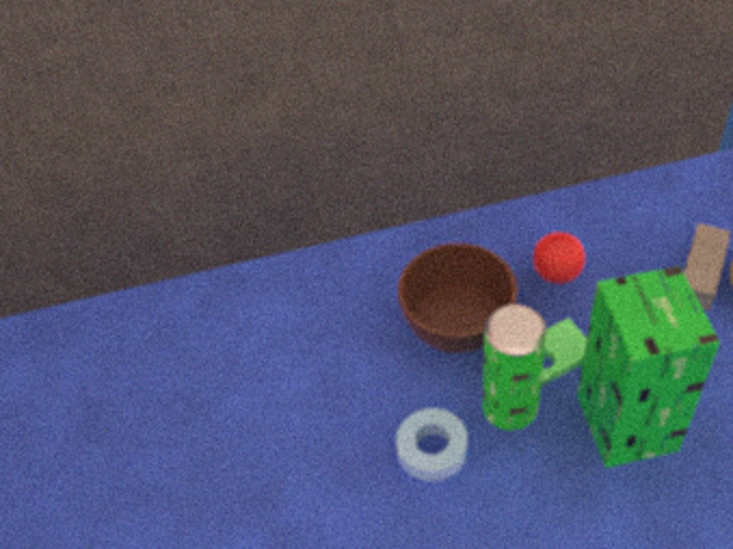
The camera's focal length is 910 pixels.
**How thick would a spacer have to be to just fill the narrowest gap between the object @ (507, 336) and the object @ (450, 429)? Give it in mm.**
About 27 mm

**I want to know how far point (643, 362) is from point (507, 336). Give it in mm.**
About 121 mm

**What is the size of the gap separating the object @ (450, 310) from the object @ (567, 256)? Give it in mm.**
About 35 mm

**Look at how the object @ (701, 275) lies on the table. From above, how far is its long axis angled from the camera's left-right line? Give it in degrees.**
About 66°

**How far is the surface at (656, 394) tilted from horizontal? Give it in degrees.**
About 90°

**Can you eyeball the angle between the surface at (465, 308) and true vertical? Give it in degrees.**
About 90°

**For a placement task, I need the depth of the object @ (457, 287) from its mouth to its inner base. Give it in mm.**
About 47 mm

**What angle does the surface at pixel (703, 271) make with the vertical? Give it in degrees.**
About 90°

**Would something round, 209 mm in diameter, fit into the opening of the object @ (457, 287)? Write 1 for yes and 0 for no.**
0

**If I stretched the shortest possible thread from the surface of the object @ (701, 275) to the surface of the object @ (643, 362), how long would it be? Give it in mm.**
About 106 mm

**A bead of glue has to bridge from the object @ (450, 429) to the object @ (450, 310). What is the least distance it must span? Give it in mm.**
About 66 mm

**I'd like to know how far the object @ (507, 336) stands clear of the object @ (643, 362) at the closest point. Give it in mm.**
About 41 mm

